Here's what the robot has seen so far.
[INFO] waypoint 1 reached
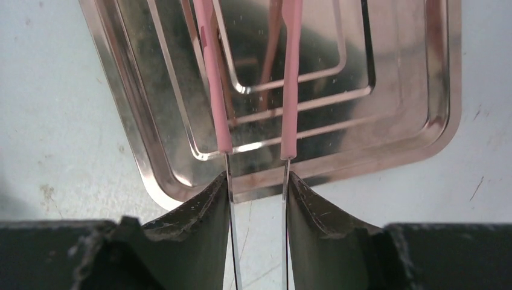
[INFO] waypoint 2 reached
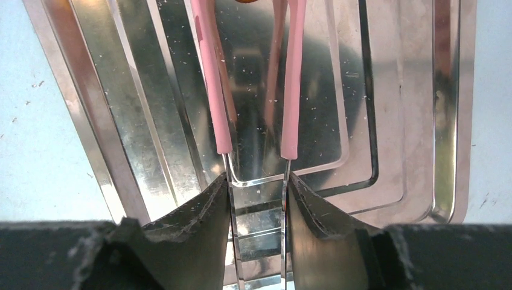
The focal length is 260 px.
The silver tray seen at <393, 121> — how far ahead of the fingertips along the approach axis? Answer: About 51mm, forward only.
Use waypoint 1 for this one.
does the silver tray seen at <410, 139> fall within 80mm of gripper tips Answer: Nope.
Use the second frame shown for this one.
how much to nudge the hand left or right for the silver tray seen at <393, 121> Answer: 99mm to the right or so.
